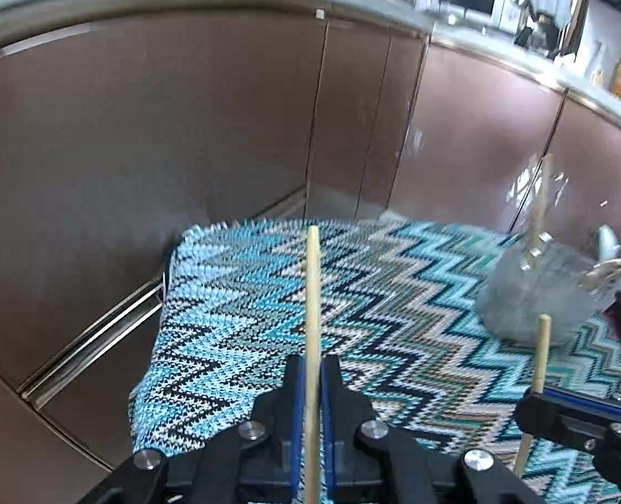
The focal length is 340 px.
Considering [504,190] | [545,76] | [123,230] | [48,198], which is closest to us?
[48,198]

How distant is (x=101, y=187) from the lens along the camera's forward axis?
27.0cm

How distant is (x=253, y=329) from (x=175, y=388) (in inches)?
3.59

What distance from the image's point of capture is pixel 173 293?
0.328 metres

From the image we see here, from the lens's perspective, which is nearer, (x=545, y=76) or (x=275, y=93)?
(x=275, y=93)

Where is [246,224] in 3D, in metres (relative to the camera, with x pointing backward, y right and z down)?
(-0.422, -0.081, -0.035)

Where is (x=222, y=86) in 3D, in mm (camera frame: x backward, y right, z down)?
(-343, -100, -190)

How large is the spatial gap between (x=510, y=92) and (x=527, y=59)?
0.124 meters

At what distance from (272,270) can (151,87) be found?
231mm

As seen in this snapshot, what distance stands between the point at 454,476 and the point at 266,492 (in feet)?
0.149

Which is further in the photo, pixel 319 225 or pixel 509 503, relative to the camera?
pixel 319 225

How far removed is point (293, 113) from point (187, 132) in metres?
0.205

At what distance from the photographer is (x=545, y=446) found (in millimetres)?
219

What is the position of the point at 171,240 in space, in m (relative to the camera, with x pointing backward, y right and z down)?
(-0.386, -0.170, -0.016)

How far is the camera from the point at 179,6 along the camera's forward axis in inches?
9.35

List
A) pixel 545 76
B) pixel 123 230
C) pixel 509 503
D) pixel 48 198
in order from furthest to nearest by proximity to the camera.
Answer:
pixel 545 76, pixel 123 230, pixel 48 198, pixel 509 503

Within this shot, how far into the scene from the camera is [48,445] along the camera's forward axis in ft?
0.916

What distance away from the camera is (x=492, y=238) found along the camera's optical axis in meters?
0.469

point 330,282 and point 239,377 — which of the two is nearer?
point 239,377

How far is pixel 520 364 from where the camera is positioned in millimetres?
295

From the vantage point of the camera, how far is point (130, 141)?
0.277 metres

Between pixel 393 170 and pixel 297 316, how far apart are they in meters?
0.910

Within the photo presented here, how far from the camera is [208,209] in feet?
1.394
